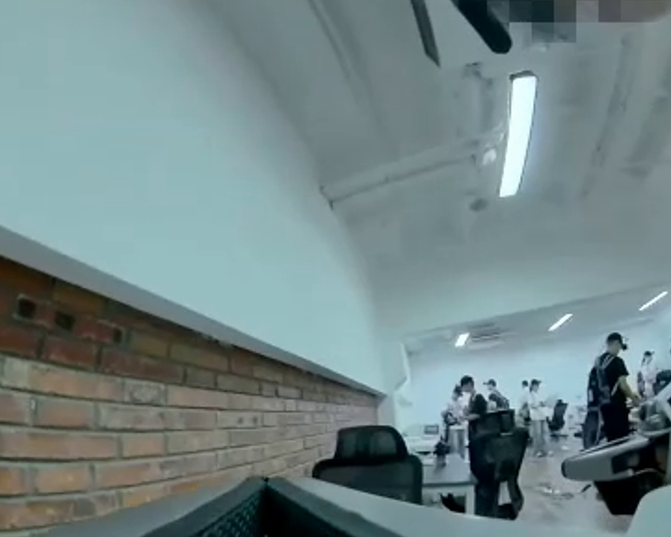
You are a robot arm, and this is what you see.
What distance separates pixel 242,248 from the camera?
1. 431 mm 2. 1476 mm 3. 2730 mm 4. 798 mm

4

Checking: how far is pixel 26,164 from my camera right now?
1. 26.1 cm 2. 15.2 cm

1

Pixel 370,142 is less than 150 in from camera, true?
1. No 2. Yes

2

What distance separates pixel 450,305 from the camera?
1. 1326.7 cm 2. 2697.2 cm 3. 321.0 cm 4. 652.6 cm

3

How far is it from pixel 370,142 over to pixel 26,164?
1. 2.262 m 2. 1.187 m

1

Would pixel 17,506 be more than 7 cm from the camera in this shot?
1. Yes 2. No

1

